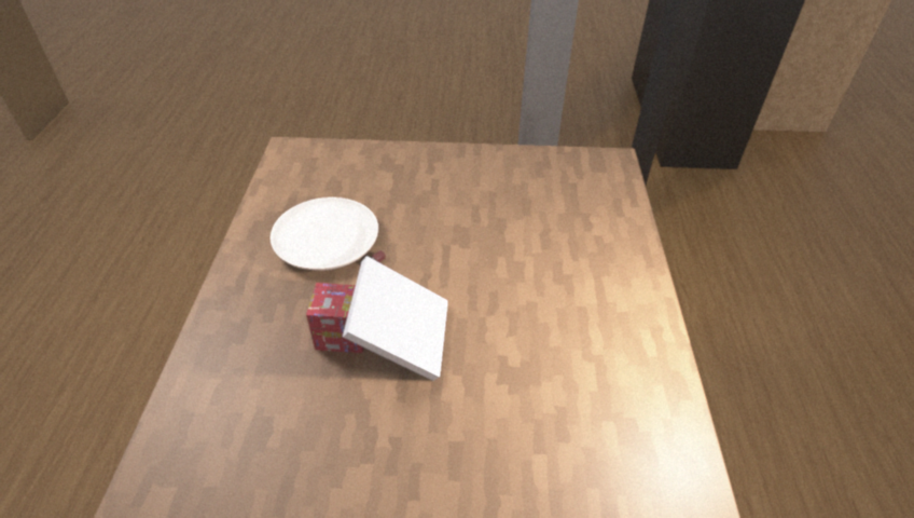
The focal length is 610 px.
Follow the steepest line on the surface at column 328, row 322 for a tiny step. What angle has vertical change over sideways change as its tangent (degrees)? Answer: 89°
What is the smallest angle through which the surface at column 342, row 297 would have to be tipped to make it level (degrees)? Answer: 0°
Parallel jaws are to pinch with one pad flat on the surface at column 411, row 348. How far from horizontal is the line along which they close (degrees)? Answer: 54°
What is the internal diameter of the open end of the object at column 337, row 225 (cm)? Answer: 18.7 cm
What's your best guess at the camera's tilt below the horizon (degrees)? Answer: 44°
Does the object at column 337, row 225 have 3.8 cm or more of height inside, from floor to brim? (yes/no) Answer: No
